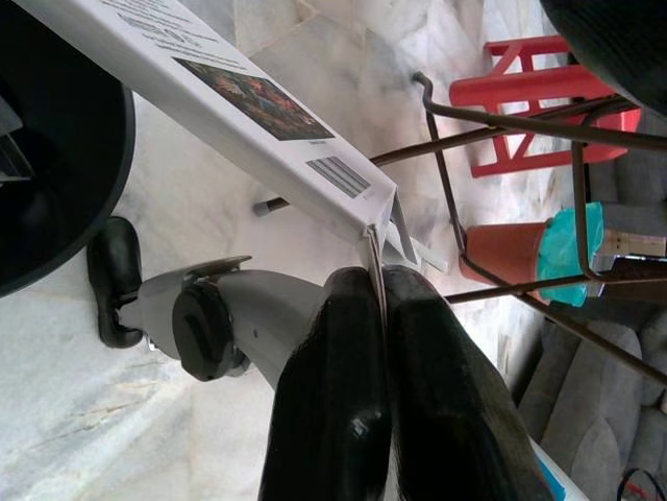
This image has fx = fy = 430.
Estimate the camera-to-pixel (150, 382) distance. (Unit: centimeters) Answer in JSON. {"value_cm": 66.5}
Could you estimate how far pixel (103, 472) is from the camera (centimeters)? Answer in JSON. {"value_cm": 63.0}
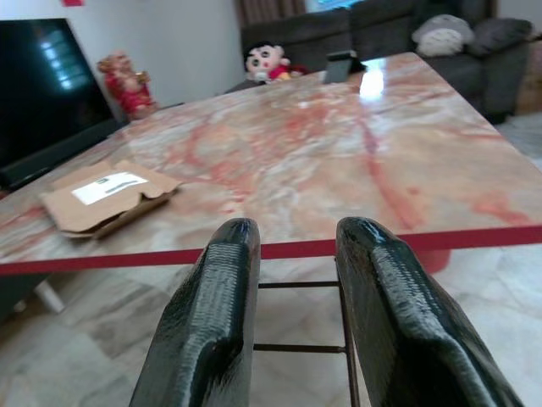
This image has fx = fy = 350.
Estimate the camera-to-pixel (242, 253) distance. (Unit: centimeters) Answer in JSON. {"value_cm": 7.1}
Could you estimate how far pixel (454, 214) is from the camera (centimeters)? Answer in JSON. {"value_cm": 26.3}
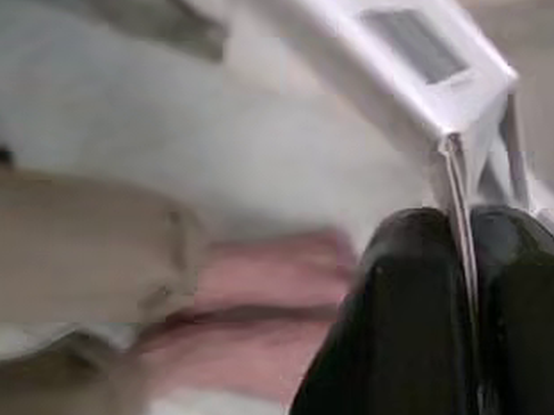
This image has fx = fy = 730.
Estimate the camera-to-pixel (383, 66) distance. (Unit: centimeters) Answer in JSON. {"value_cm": 8.6}
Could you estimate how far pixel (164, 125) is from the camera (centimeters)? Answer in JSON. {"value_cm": 84.8}
